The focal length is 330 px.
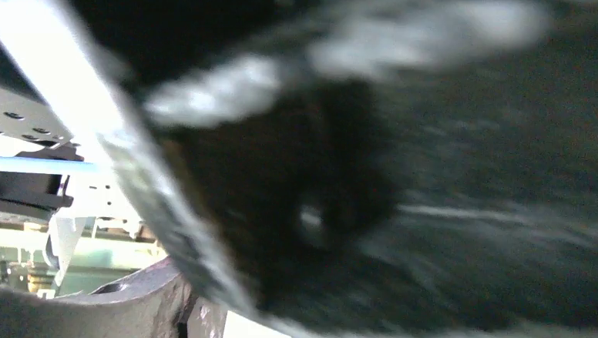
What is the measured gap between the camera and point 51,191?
1.140 ft

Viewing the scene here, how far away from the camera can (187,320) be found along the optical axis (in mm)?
79

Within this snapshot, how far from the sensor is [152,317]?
6.0cm

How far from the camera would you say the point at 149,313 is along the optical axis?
59 millimetres

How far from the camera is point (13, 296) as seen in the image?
3.5 cm

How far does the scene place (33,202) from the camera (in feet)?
1.117

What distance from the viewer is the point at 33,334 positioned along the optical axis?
0.038 m

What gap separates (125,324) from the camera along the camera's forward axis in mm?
52

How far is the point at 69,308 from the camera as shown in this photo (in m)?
0.042
